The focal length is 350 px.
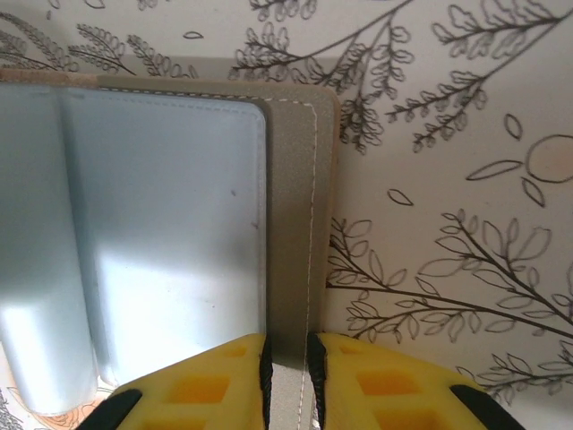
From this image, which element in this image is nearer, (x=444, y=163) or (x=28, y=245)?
(x=444, y=163)

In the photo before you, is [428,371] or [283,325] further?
[283,325]

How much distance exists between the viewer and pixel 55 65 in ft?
0.310

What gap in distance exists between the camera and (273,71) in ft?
0.245

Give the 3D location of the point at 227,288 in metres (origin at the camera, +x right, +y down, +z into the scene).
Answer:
(-0.016, 0.019, 0.092)

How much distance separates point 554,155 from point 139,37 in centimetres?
9.2

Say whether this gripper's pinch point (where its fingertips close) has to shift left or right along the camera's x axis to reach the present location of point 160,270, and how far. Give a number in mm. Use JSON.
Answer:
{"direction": "left", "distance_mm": 37}

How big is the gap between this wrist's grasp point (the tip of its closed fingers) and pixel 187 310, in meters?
0.032

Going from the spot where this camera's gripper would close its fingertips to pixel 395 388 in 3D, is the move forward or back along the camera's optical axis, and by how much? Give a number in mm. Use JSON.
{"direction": "back", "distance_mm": 21}

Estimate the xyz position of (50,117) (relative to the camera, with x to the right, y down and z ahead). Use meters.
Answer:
(-0.063, -0.025, 0.091)

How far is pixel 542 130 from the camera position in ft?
0.202

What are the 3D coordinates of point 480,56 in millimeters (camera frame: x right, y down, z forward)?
(34, -28, 61)

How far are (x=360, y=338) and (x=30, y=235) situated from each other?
3.70 inches

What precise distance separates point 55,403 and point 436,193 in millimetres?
131

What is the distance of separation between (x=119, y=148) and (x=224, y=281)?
43 millimetres

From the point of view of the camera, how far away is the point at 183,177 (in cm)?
8.5

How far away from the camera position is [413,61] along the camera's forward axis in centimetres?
6.5

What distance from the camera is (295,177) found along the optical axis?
7.7cm

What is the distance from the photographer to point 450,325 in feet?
0.258

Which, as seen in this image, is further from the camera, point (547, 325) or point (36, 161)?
point (36, 161)

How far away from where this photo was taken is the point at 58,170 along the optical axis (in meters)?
0.095

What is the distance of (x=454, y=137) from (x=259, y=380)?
0.063 metres

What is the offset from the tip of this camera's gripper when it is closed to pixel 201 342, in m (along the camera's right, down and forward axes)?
(-0.027, 0.002, 0.008)

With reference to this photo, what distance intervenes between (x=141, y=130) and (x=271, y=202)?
0.037m

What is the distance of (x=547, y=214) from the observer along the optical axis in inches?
2.57
